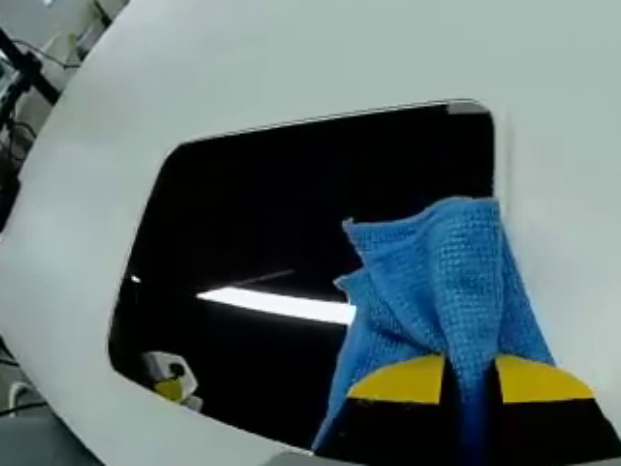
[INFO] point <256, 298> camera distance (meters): 0.189
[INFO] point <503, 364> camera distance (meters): 0.094
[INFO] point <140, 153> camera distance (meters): 0.328
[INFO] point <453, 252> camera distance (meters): 0.106
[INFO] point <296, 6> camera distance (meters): 0.311
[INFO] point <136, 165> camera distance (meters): 0.322
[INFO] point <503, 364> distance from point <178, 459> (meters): 0.171
